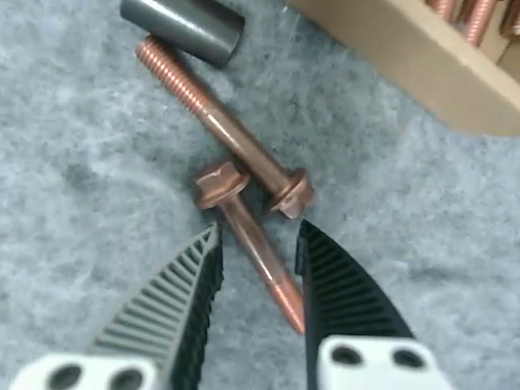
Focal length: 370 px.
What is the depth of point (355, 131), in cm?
13.2
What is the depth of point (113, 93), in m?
0.122
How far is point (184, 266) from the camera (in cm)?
10.6
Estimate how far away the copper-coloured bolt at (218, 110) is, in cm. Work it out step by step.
Actual size ~ 7.3 cm
Opposite edges: (158, 40), (303, 209)
Size in the image = sqrt((303 - 158)**2 + (209 - 40)**2) = 223 px
Distance = focal length * actual size / size in the image = 370 * 7.3 / 223 = 12.1 cm
